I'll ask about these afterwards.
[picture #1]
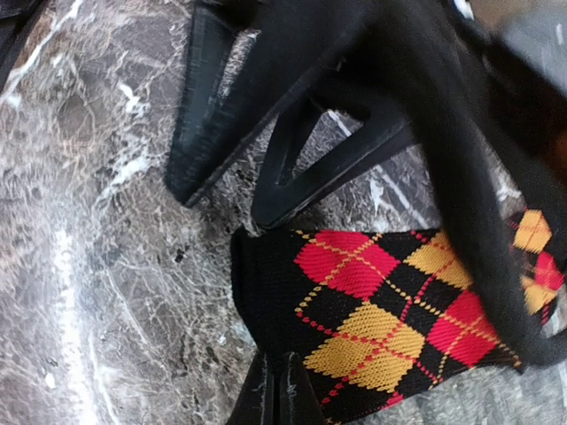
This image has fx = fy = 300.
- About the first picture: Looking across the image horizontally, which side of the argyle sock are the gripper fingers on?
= left
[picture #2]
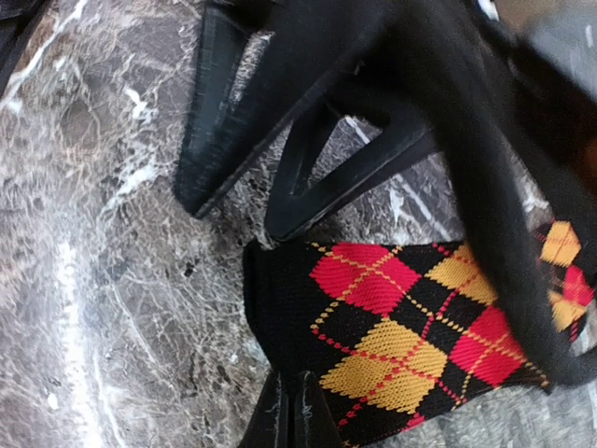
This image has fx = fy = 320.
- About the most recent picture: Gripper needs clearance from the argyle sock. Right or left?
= left
